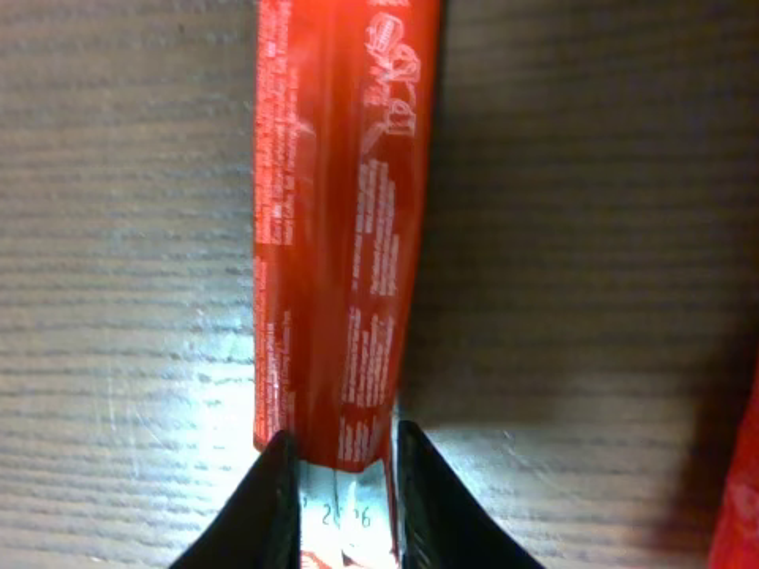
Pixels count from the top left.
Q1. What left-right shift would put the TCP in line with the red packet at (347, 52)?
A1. right 0.2 cm

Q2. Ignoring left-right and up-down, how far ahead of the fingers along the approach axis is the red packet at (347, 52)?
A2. 2.1 cm

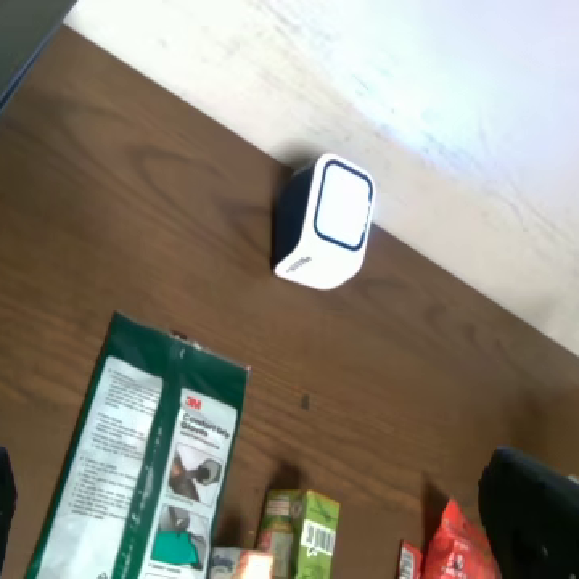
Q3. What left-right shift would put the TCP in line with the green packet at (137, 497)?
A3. left 7.9 cm

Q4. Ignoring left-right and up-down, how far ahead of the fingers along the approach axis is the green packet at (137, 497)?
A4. 21.0 cm

